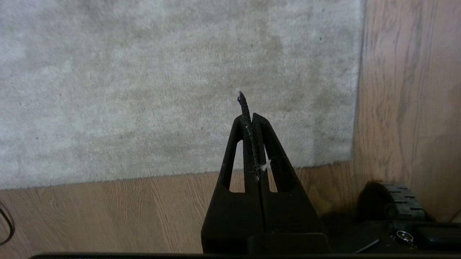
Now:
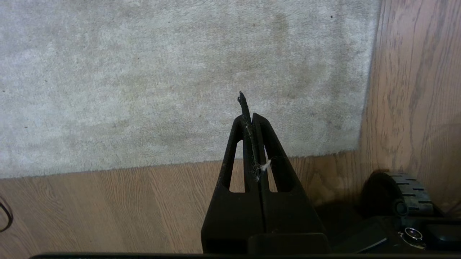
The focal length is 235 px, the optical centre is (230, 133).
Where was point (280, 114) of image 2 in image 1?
[277, 127]
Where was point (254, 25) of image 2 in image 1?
[252, 45]
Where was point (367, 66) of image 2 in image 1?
[355, 82]
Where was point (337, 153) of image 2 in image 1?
[331, 163]
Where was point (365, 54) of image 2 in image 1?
[353, 71]
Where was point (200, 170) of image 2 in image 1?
[201, 181]
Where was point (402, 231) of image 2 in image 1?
[394, 234]
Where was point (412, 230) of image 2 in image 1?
[403, 233]
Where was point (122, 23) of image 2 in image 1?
[133, 43]
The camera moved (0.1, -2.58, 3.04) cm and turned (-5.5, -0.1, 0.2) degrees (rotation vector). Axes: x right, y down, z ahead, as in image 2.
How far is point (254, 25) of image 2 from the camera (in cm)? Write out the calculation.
Match in image 1: (252, 45)
Lens distortion: small
With the camera's turn undone = (252, 45) rotated by (5.5, 0.1, -0.2) degrees = (253, 18)
Parallax in y = 18 − 25 = -7 px, too small to triangulate
Depth ≈ 42.0 cm
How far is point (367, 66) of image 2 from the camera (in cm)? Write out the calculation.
Match in image 1: (355, 82)
Lens distortion: small
With the camera's turn undone = (355, 82) rotated by (5.5, 0.1, -0.2) degrees = (359, 57)
Parallax in y = 57 − 66 = -9 px, too small to triangulate
Depth ≈ 44.4 cm
